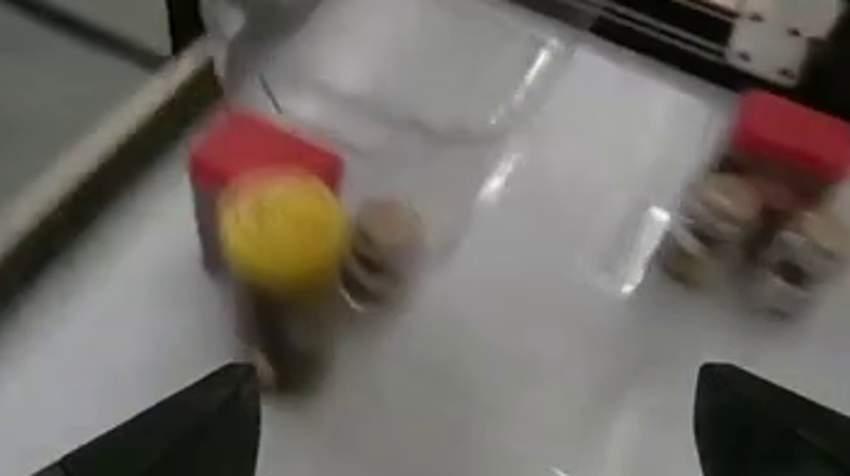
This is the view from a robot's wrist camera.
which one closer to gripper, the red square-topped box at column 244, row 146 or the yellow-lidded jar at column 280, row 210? Closest is the yellow-lidded jar.
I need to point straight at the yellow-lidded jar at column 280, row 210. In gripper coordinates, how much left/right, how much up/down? You'd move 6.4 cm left and 3.1 cm down.
